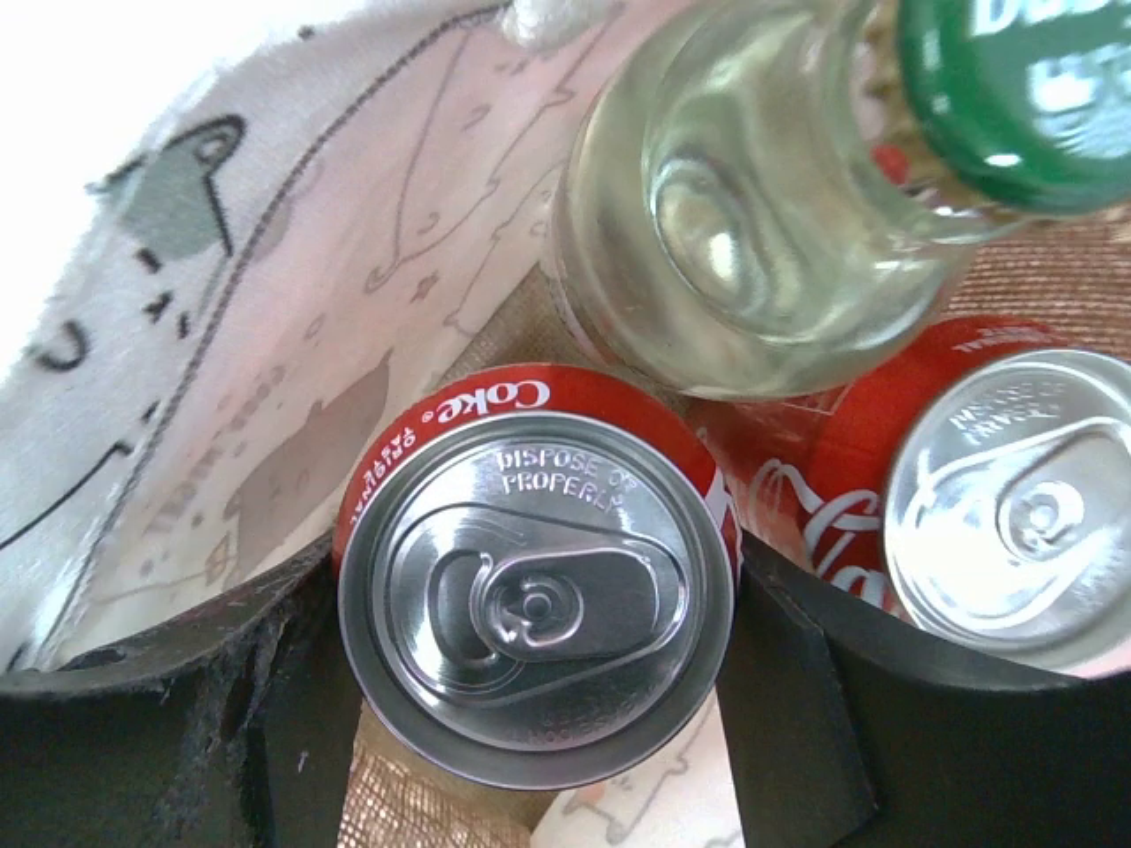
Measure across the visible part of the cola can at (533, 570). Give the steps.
True size ~ 5.9 cm
Opposite edges: (508, 787), (557, 366)
Apparent size = sqrt((557 - 508)**2 + (787 - 366)**2) = 424 px
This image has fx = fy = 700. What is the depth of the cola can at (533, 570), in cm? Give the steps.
Depth = focal length * true size / apparent size = 700 * 5.9 / 424 = 9.7 cm
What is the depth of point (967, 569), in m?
0.110
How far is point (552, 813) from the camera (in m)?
0.213
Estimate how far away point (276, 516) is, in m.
0.150
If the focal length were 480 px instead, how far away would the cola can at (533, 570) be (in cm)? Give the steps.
Depth = focal length * true size / apparent size = 480 * 5.9 / 424 = 6.7 cm
